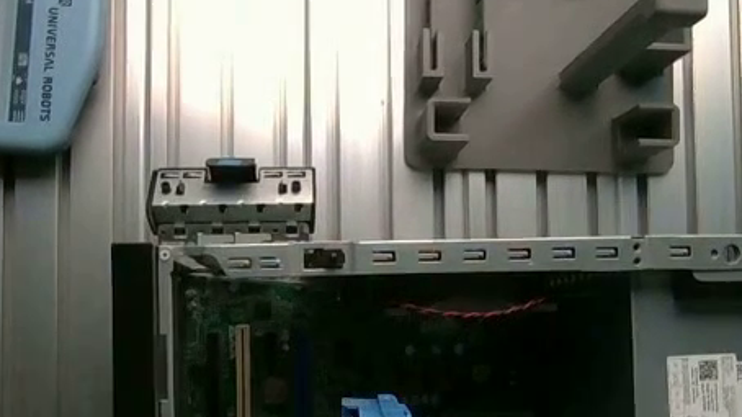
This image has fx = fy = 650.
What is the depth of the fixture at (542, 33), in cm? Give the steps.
Actual size ≈ 20.1 cm
Opposite edges: (408, 32), (690, 35)
Apparent size = √((690 - 408)² + (35 - 32)²) = 282 px
Distance from the camera = focal length · actual size / apparent size = 650 · 20.1 / 282 = 46.3 cm
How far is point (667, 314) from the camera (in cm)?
33.1
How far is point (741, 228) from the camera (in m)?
0.50
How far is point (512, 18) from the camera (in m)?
0.49
